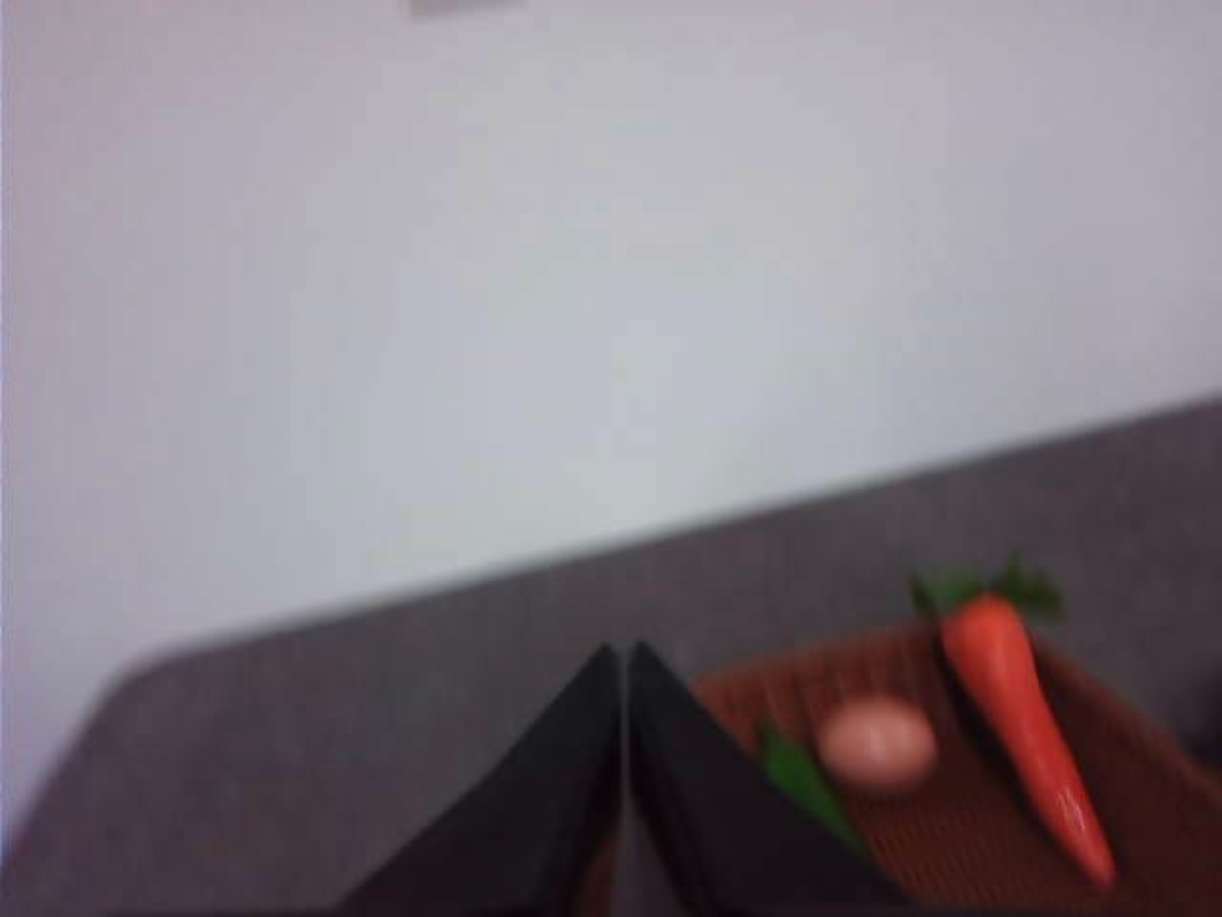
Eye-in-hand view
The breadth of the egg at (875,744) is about 58 mm.
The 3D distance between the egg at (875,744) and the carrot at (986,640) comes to 78 mm.
